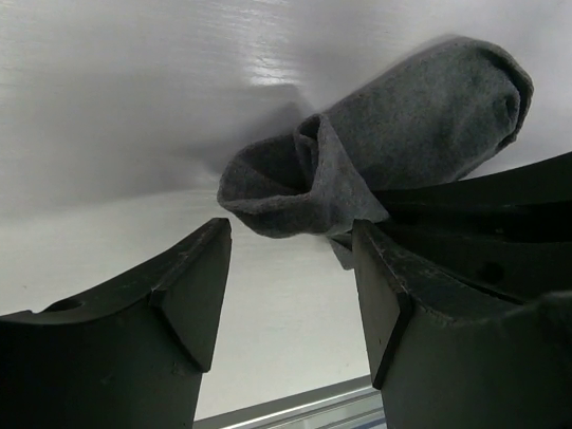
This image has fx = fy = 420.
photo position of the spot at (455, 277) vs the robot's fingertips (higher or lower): lower
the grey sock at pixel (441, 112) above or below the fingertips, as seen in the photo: above
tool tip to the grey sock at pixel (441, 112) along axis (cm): 6.1
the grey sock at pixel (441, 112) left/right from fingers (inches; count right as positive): +2.7
